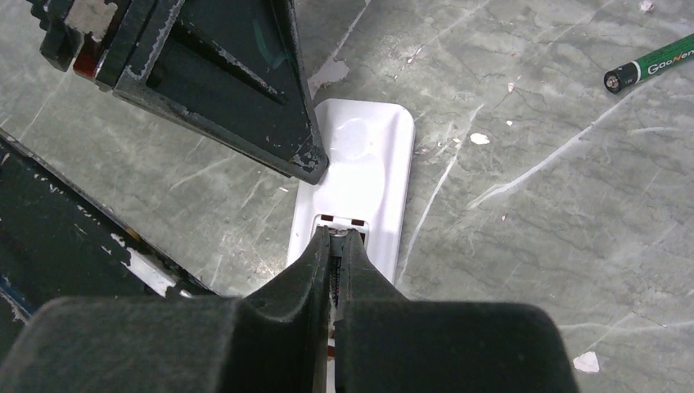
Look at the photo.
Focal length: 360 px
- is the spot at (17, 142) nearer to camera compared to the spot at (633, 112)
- no
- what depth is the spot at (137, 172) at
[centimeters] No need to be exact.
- about 20 centimeters
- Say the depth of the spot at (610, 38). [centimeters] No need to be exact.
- about 16 centimeters
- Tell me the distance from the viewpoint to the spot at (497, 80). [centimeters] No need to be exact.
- about 17 centimeters
